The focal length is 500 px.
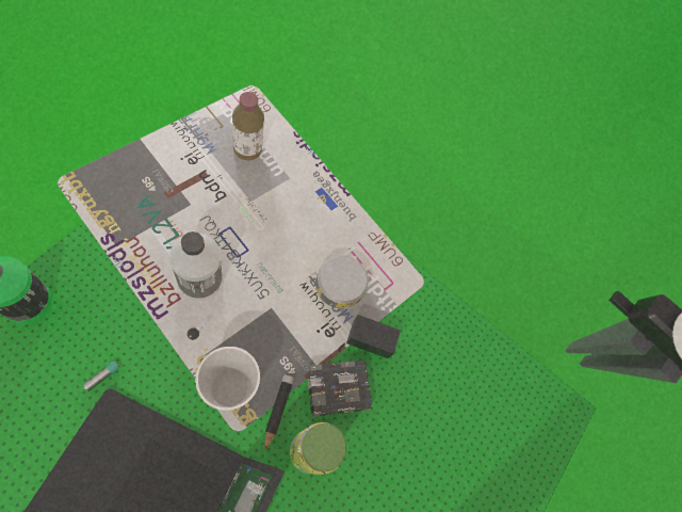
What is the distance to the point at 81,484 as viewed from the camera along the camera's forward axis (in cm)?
65.4

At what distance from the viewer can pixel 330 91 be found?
1951 millimetres

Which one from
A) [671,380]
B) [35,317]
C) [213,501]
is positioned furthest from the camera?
[35,317]

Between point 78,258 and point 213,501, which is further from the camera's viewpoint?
point 78,258

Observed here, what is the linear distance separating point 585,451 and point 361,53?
5.520ft

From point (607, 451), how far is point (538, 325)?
0.438 m

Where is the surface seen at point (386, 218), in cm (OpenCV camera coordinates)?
(16.1, -13.5, 176.9)

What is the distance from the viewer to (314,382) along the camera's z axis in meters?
0.744

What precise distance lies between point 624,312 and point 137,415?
0.621 meters

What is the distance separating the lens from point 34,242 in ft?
4.939

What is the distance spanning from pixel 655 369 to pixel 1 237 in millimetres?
1686

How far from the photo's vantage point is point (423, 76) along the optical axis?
81.68 inches

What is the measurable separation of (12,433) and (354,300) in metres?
0.513

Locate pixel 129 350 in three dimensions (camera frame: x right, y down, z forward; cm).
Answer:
(-31.6, 14.1, 74.2)

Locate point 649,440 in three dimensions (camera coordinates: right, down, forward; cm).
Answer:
(100.8, 60.1, 162.3)

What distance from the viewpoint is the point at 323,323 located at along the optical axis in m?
0.813

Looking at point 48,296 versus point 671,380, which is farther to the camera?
point 48,296

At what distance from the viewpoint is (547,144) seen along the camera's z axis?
6.733ft

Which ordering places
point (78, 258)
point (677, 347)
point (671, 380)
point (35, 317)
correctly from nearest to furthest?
1. point (677, 347)
2. point (671, 380)
3. point (35, 317)
4. point (78, 258)

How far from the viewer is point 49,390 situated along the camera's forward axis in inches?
27.59

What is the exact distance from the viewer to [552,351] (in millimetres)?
1684

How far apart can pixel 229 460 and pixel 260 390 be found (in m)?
0.105

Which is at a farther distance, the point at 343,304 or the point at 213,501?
the point at 343,304
